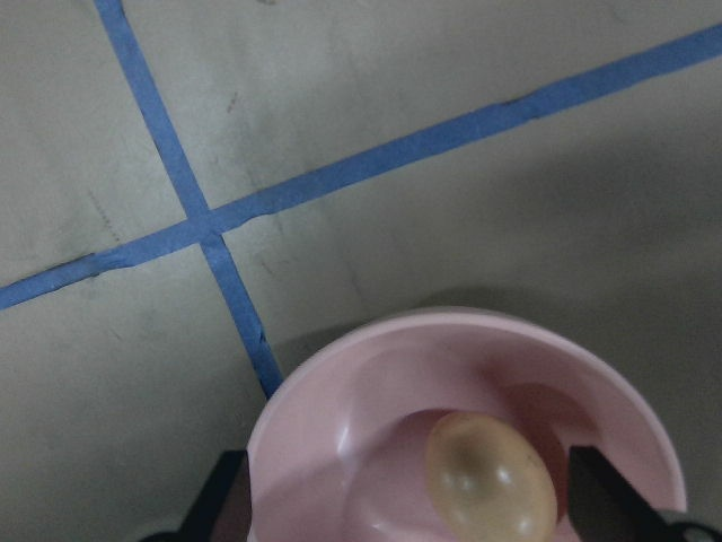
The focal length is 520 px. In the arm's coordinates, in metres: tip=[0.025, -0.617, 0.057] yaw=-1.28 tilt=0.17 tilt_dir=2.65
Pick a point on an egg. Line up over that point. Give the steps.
Egg: at (490, 488)
Spot straight below the gripper: (409, 391)
Gap right in the picture ≈ 0.029 m
Gap up in the picture ≈ -0.021 m
Picture right, in the arm's axes = (cos(yaw), sin(yaw)) = (cos(-1.28), sin(-1.28)) = (0.287, -0.958)
Picture up, in the arm's axes = (-sin(yaw), cos(yaw)) = (0.958, 0.287)
Move = gap right × picture right + gap up × picture up = 0.029 × (0.287, -0.958) + (-0.021) × (0.958, 0.287) = (-0.012, -0.034) m
Target = tip + move = (0.025, -0.617) + (-0.012, -0.034) = (0.013, -0.651) m
Distance to move = √((-0.012)² + (-0.034)²) = 0.036 m
Already lined up (within 0.02 m)? 0.036 ≥ 0.02, so no
